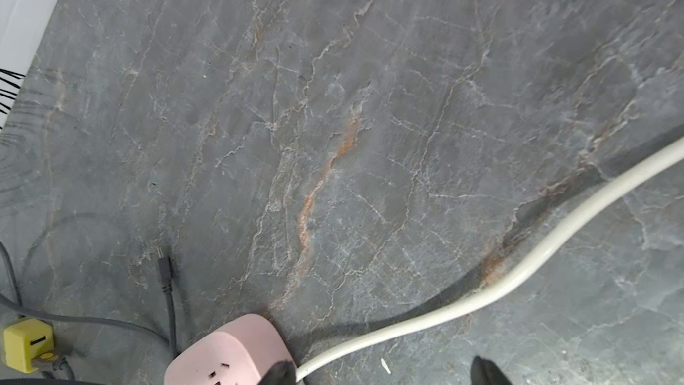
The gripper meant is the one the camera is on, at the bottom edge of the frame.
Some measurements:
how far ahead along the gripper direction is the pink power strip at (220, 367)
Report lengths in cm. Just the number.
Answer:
7.5
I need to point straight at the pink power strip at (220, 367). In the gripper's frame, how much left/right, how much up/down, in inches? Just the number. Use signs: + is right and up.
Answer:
-4.1, -3.8
